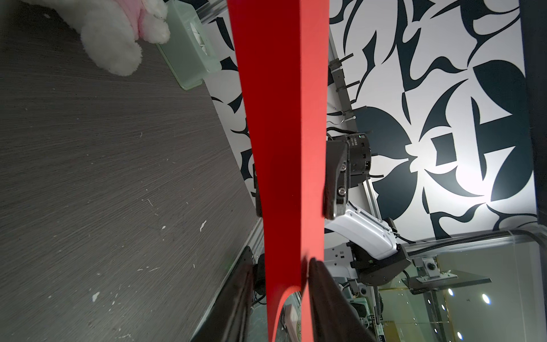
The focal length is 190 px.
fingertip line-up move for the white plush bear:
left 266 mm, then up 139 mm
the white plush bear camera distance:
301 mm
